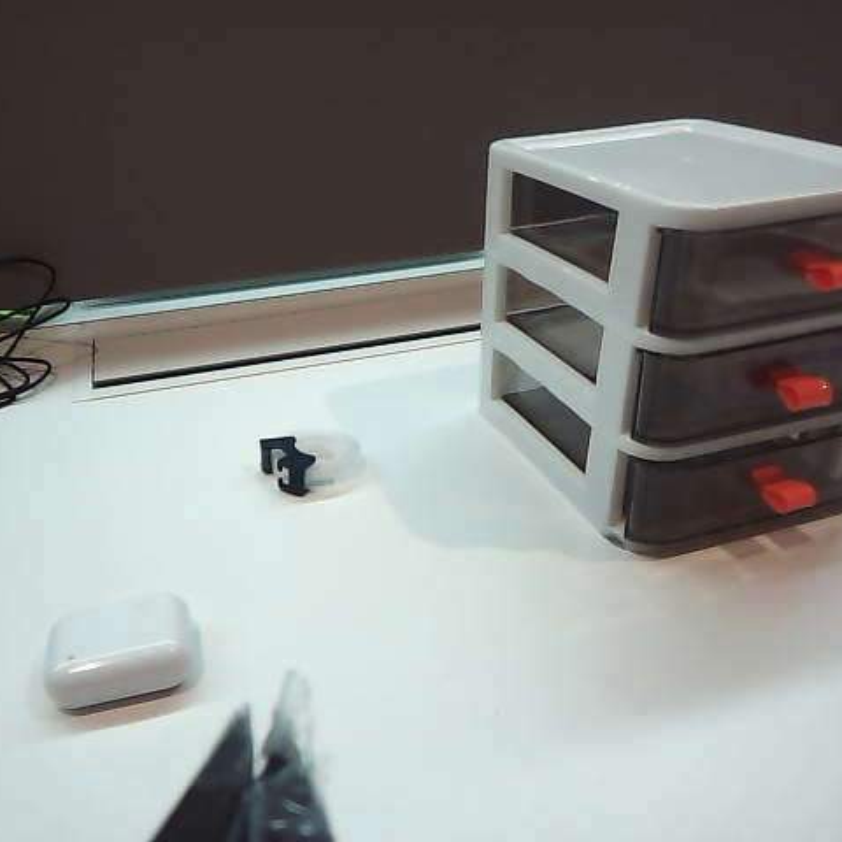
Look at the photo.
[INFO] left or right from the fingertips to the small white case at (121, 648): Left.
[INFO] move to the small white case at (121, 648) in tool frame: Left: 75 mm, down: 143 mm, forward: 159 mm.
